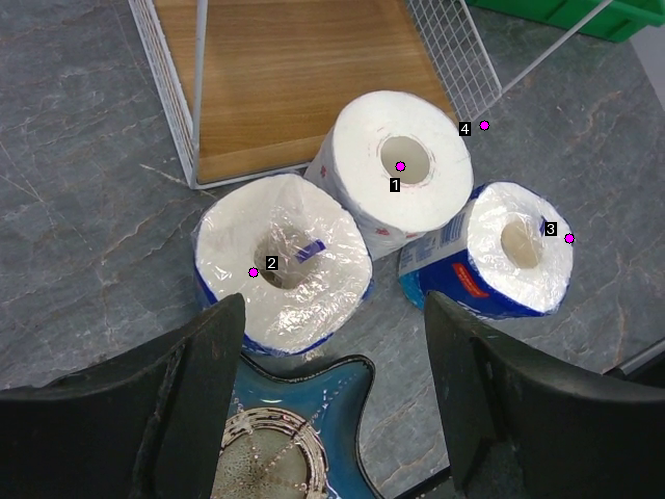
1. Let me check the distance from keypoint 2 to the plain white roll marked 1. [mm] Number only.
133
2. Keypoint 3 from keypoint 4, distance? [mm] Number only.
210
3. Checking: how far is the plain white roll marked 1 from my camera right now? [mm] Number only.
295
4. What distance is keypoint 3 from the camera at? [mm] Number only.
333
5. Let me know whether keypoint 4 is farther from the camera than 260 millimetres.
Yes.
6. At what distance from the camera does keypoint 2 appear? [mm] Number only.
237
